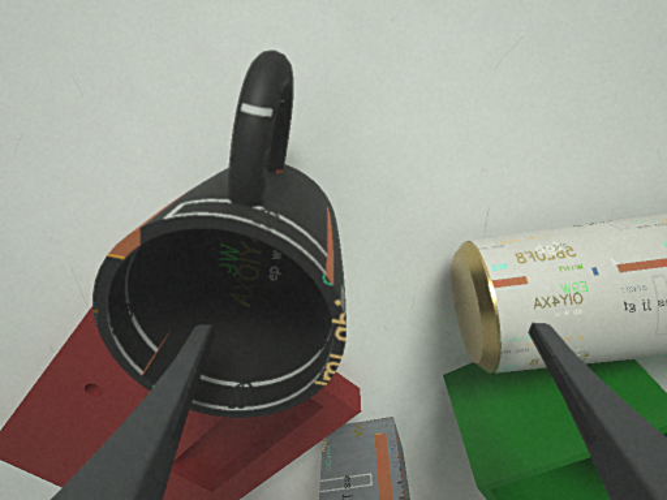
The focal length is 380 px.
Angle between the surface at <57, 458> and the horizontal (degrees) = 0
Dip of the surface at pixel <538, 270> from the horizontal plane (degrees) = 58
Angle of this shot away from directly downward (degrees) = 27
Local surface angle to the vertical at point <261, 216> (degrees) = 1
